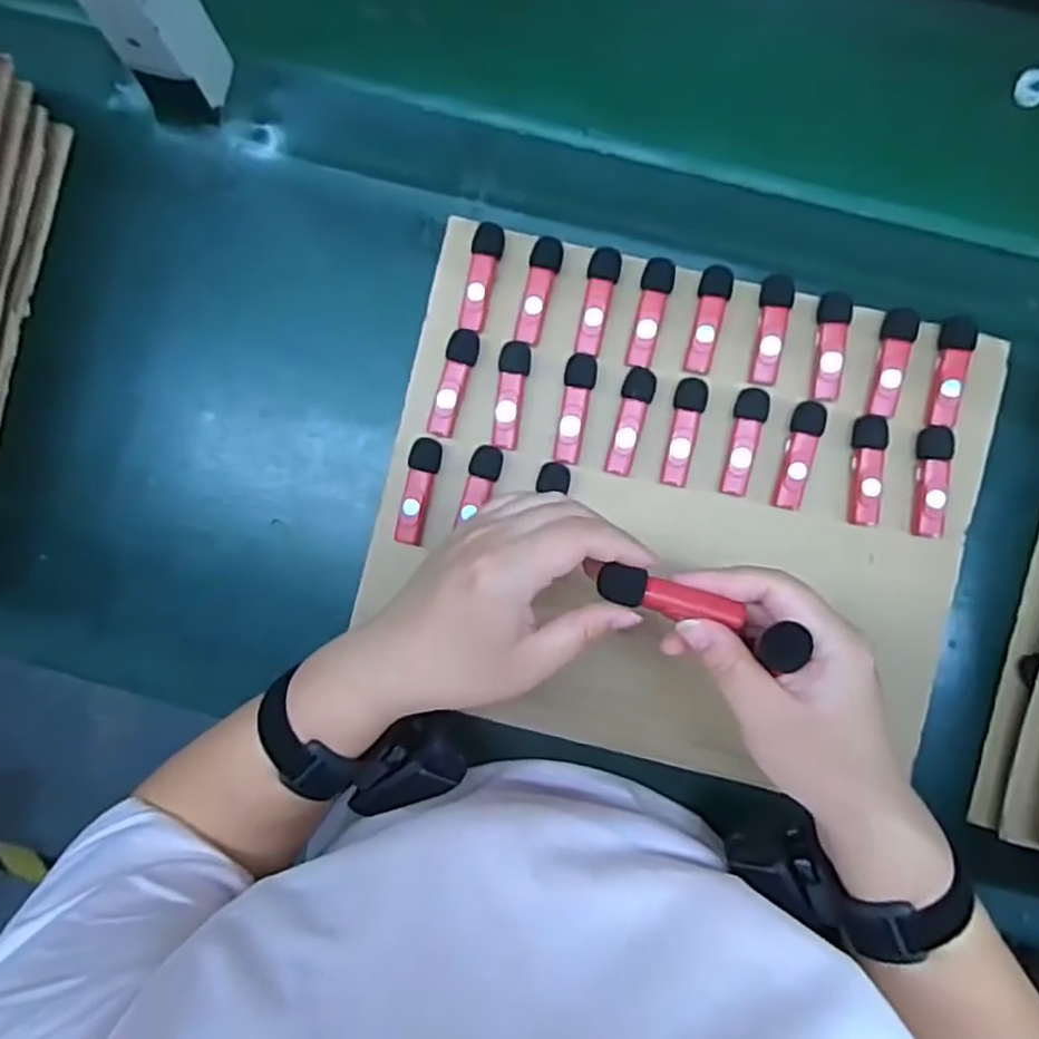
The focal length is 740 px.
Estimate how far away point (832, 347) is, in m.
0.443
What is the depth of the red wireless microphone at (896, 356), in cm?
44.7
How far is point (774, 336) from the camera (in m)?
0.447
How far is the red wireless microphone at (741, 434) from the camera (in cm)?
45.2
